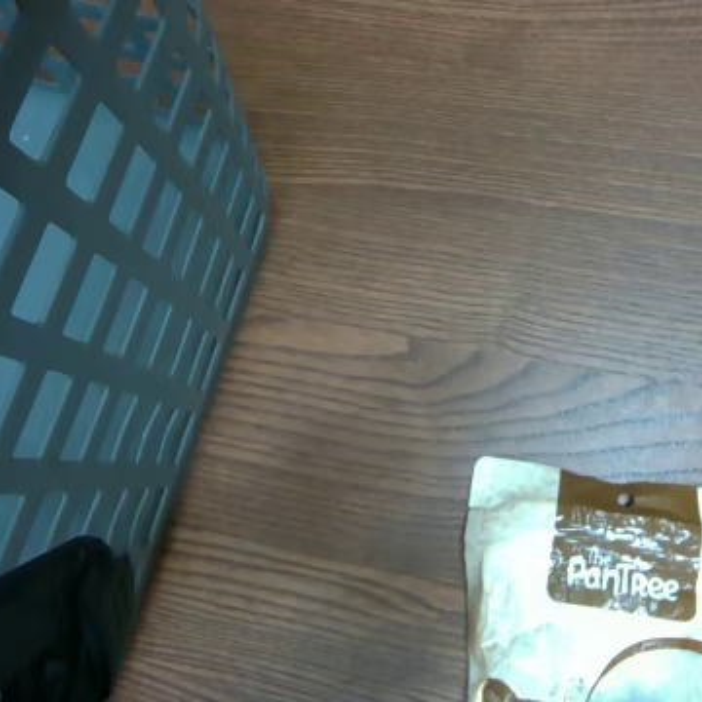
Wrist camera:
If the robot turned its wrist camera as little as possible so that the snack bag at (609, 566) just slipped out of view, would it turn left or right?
left

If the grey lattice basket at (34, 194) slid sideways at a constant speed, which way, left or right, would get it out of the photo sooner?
left

